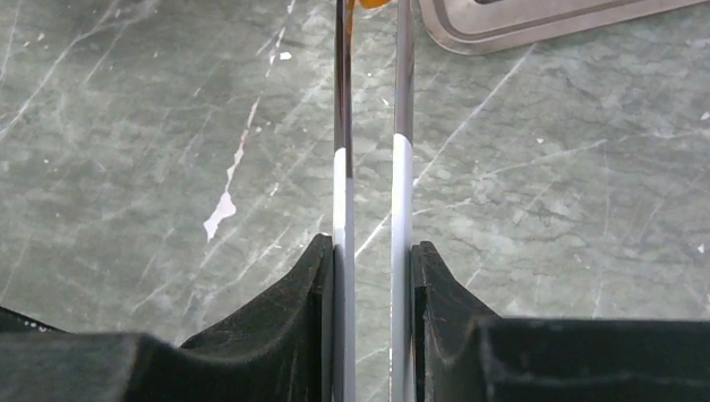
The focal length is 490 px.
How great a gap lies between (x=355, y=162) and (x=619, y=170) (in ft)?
0.626

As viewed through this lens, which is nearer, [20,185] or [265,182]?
[265,182]

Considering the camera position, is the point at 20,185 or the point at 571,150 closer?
the point at 571,150

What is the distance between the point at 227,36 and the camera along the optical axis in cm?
39.0

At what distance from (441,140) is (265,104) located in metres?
0.136

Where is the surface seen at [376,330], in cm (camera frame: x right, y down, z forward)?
(1.6, 9.2, 35.4)

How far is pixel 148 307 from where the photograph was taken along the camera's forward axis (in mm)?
387

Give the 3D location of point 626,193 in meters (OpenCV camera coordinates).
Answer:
(0.192, -0.006, 0.330)

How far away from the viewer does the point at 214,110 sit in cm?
38.8

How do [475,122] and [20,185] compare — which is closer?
[475,122]

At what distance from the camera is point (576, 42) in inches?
13.51

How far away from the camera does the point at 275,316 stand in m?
0.090

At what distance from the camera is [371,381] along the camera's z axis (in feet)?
1.155

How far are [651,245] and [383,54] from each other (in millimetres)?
237

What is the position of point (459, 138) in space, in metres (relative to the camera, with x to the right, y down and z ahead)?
(0.077, -0.046, 0.354)

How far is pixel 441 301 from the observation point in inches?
3.68

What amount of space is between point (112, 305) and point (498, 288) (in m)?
0.290

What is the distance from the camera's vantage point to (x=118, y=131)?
0.401m

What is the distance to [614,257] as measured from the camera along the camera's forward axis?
329 mm

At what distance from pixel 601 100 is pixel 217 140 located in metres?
0.287

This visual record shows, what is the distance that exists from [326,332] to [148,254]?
1.041ft
